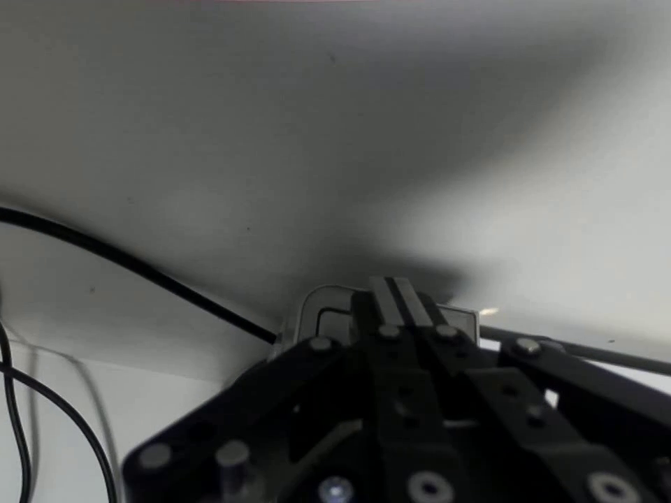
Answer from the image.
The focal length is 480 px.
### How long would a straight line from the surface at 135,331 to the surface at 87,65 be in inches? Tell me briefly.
My estimate is 10.2 inches.

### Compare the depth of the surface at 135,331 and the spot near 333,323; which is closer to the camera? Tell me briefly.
Should be the spot near 333,323.

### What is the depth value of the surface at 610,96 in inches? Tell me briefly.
5.1 inches or so.

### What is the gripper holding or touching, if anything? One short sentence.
The gripper's tips are at a clear or pale object with a rounded corner, but it's unclear whether they are gripping it.

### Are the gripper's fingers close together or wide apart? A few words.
Close together, nearly shut.

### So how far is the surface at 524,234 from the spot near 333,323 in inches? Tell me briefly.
About 3.2 inches.

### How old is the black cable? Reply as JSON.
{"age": null, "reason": "can't tell from the photo"}

